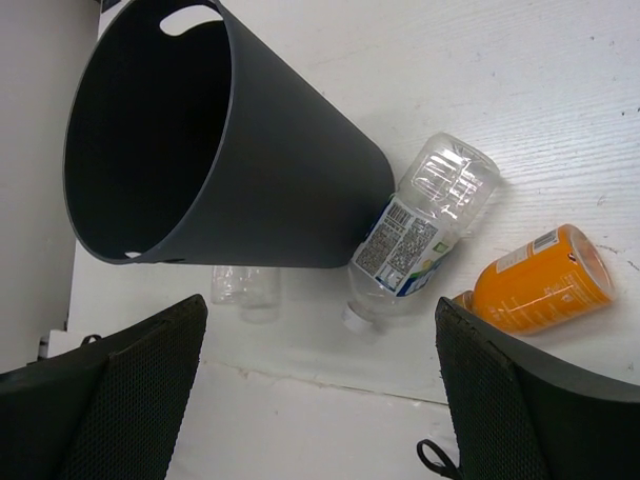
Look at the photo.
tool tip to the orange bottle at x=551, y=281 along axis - 3 in
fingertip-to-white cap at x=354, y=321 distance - 10 in
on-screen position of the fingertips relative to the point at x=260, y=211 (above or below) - below
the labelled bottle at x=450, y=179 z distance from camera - 13 in
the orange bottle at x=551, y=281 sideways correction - right by 6 in
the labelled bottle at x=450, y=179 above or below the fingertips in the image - above
